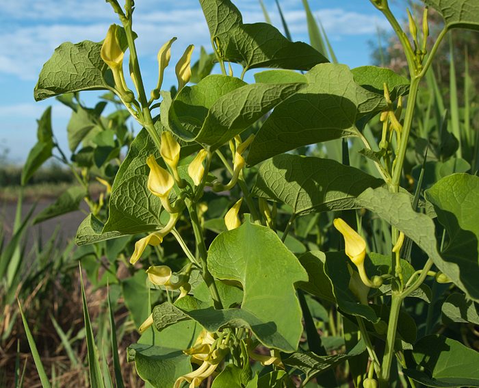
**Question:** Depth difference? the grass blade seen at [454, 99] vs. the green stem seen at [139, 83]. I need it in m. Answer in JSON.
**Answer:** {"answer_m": 0.381}

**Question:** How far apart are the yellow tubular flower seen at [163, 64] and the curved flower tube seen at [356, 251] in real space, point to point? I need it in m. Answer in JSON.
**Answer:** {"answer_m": 0.116}

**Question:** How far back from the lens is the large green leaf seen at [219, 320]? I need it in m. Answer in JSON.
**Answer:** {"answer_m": 0.287}

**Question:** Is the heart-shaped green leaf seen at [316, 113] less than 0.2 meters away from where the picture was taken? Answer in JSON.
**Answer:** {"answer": false}

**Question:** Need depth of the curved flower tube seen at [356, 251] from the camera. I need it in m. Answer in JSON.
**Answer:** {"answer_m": 0.315}

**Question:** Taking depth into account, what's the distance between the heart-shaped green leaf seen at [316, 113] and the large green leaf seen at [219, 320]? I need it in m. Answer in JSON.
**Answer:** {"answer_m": 0.095}

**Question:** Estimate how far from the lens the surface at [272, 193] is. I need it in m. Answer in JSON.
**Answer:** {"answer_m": 0.354}

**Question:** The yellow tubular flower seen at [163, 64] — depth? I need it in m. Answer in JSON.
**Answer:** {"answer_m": 0.348}

